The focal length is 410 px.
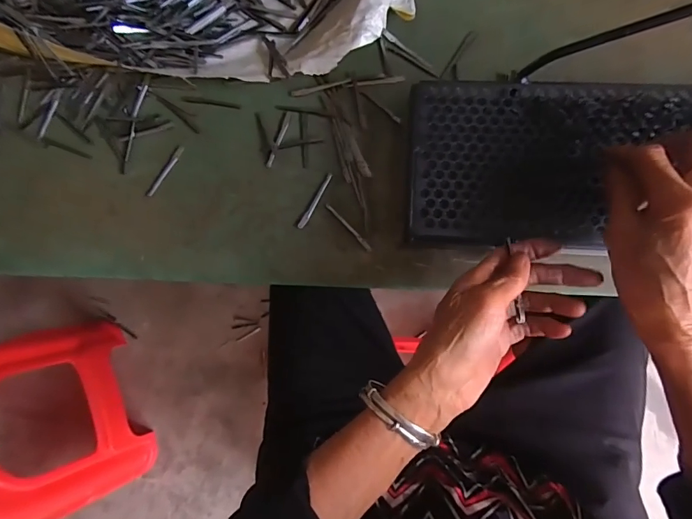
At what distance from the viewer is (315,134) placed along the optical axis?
0.452 metres

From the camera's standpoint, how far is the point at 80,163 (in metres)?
0.470

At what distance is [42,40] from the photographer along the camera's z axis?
45.0 cm

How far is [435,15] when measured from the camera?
1.521ft

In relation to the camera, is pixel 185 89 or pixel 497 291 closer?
pixel 497 291

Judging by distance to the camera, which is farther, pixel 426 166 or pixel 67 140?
pixel 67 140

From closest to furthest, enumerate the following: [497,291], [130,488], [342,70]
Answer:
[497,291]
[342,70]
[130,488]

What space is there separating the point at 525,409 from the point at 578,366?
0.241 feet

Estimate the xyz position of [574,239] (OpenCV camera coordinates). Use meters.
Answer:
(0.194, -0.017, 0.349)

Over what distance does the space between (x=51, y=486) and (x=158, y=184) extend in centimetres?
69.6

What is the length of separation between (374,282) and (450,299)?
14.1 cm

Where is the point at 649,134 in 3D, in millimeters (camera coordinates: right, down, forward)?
(249, -103, 337)

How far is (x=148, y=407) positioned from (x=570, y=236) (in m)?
1.050

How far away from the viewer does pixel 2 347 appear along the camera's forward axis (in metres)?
0.771

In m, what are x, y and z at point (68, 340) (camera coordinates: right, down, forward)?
(-0.609, 0.177, 0.901)

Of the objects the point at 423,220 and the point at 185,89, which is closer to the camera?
the point at 423,220

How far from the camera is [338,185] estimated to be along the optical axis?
1.448ft

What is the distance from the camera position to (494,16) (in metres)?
0.468

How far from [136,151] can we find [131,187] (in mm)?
42

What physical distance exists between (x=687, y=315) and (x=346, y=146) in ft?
1.066

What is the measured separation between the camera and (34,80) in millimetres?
485

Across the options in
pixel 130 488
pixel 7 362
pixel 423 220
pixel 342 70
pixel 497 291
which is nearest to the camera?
pixel 497 291

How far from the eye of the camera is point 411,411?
0.274 metres
